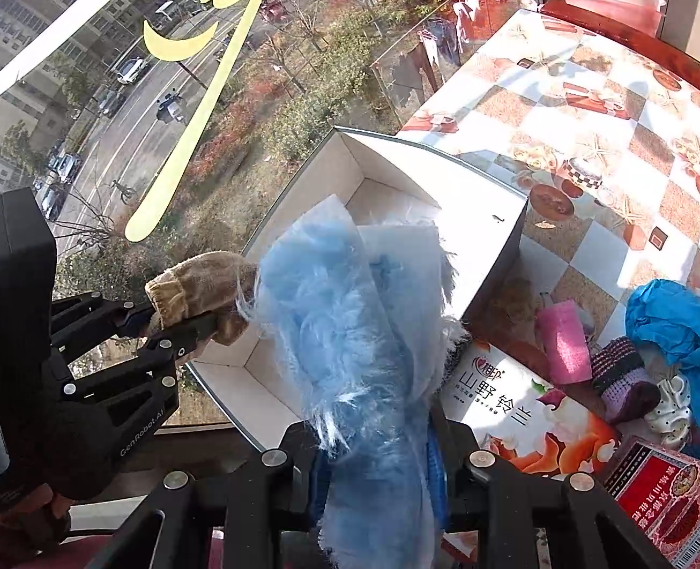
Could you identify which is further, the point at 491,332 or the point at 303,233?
the point at 491,332

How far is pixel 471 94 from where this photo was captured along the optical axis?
14.63 inches

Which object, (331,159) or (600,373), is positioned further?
(331,159)

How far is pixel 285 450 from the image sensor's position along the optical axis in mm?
80

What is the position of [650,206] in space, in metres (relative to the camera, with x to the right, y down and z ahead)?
(0.327, -0.097, 0.245)

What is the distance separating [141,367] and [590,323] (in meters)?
0.35

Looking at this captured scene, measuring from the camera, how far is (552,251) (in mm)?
285

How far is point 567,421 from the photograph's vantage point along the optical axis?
7.36 inches

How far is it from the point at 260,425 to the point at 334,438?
0.718 feet

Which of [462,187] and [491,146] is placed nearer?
[462,187]

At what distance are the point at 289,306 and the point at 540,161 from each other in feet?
1.14

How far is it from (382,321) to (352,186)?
1.041 feet

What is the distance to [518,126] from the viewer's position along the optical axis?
33.5cm

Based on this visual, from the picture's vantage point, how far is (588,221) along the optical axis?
275mm

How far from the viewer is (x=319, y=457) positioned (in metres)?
0.08

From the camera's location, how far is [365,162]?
0.35m

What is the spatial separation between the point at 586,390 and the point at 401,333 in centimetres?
25.9

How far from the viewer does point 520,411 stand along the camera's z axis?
0.668 ft

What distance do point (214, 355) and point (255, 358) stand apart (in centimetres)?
6.2

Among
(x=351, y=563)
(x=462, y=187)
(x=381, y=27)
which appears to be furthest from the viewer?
(x=381, y=27)

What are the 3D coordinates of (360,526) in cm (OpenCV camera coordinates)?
(0.1, 7.3, 8.1)

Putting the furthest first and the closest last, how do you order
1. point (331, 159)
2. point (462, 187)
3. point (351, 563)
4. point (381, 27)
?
1. point (381, 27)
2. point (331, 159)
3. point (462, 187)
4. point (351, 563)

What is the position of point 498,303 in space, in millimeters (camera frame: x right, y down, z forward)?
(142, 17, 295)
